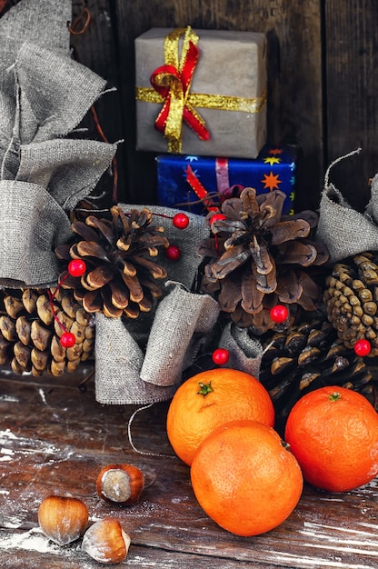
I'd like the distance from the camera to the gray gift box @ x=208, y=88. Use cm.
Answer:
~77.5 centimeters
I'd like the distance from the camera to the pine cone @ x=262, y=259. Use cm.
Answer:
~71.4 centimeters
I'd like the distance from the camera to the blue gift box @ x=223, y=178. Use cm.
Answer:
~79.4 centimeters
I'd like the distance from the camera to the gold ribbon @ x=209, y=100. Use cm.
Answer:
~77.8 centimeters
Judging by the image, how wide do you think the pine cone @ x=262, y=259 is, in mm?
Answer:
~79 millimeters
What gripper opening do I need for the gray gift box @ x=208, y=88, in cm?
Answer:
~9.0 centimeters
